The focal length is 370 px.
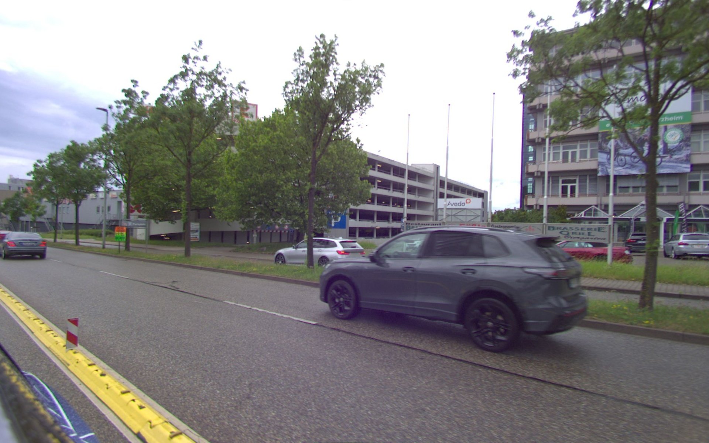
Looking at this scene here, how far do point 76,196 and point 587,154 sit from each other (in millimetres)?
55158

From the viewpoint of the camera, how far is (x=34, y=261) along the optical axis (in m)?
18.8

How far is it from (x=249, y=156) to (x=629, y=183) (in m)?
43.1

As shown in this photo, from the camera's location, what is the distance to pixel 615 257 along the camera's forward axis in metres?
4.17

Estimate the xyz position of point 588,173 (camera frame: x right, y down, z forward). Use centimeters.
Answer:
(2945, -563, 4537)

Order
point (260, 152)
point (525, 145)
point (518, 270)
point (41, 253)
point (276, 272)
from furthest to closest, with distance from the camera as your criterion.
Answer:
1. point (525, 145)
2. point (260, 152)
3. point (41, 253)
4. point (276, 272)
5. point (518, 270)

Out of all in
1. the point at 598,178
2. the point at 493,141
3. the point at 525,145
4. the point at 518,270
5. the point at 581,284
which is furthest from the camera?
the point at 525,145

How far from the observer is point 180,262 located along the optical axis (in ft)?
57.4

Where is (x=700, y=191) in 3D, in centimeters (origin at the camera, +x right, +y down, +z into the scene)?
(3786, -308, 3969)

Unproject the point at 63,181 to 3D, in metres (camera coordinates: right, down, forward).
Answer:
(-23.81, -3.15, 30.75)

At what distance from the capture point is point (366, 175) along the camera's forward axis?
31766mm

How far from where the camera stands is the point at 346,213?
111 ft

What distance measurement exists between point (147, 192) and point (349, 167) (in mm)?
20013

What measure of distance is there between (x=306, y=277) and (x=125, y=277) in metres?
6.19

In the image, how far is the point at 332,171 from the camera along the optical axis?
26.6 metres

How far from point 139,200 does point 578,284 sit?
133 ft

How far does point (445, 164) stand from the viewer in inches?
717

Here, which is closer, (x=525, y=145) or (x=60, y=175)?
(x=60, y=175)

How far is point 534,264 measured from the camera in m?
4.58

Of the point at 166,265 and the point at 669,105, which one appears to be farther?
the point at 166,265

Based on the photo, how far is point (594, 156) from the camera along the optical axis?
4551 cm

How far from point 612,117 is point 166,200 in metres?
36.0

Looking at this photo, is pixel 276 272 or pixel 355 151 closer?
pixel 276 272
